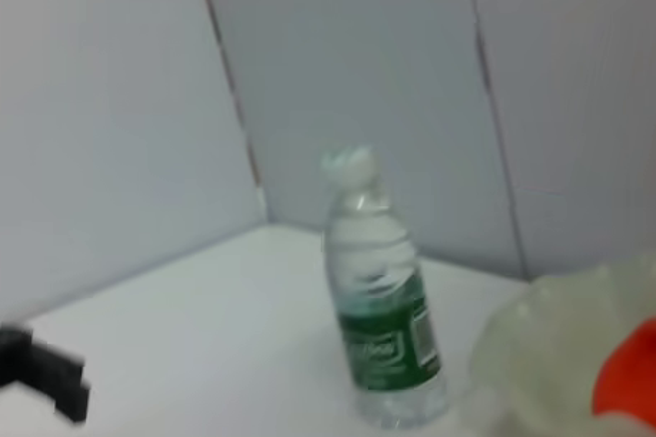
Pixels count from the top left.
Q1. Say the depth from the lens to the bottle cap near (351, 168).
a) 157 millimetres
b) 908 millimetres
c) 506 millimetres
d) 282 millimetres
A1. c

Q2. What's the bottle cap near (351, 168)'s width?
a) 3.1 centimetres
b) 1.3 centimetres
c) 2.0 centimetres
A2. a

